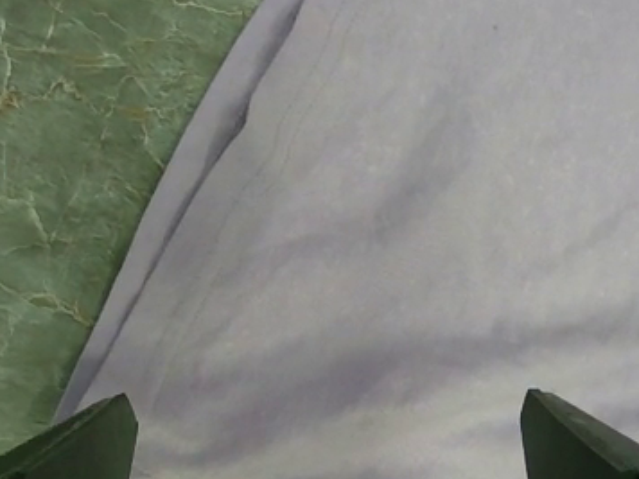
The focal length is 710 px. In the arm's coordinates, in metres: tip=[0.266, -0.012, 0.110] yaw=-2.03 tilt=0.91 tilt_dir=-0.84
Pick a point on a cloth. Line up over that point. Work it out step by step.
Cloth: at (564, 144)
Spot straight below the gripper: (200, 365)
Error right in the image ≈ 0.157 m
Error up in the image ≈ 0.087 m
Image right, in the arm's axes = (cos(yaw), sin(yaw)) = (cos(-2.03), sin(-2.03)) = (-0.443, -0.896)
Image up, in the arm's axes = (-sin(yaw), cos(yaw)) = (0.896, -0.443)
Move = error right × image right + error up × image up = 0.157 × (-0.443, -0.896) + 0.087 × (0.896, -0.443) = (0.008, -0.179) m
New position = tip + move = (0.266, -0.012) + (0.008, -0.179) = (0.274, -0.191) m
Distance to move = √(0.008² + (-0.179)²) = 0.179 m
Lined up to begin with (within 0.02 m)? 0.179 ≥ 0.02, so no
